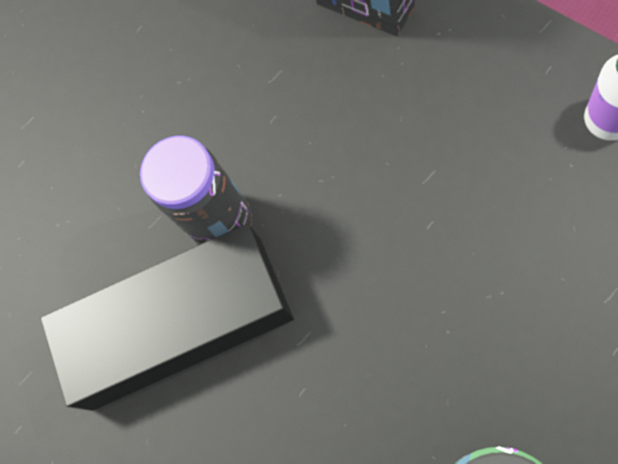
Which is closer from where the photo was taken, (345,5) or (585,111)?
(585,111)

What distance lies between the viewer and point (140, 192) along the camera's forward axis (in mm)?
715

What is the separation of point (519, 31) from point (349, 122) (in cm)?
17.9

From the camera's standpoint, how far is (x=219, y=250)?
2.065 ft

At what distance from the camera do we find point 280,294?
634mm

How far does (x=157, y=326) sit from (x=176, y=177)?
5.20 inches

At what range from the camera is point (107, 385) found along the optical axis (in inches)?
24.04

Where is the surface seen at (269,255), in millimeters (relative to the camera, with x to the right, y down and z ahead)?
(-35, 21, 675)

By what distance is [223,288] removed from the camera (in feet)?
2.03

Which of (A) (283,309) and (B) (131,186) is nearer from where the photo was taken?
(A) (283,309)

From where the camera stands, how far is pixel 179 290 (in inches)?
24.60

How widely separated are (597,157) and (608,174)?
0.060 ft

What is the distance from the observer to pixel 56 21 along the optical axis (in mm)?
791

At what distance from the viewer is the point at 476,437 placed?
60.0cm

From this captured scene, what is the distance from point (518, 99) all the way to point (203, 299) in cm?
33.3

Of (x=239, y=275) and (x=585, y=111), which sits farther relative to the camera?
(x=585, y=111)

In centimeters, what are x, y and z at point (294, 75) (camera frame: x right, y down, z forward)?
(-1.4, -15.1, 72.5)
